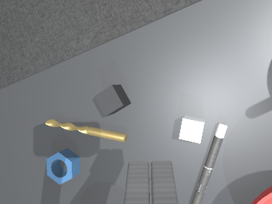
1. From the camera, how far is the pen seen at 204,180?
8.7 in
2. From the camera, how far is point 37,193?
11.6 in
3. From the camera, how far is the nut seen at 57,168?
10.8 in
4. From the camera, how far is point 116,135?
9.6 in
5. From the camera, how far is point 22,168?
11.8 in
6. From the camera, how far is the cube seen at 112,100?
9.0 in
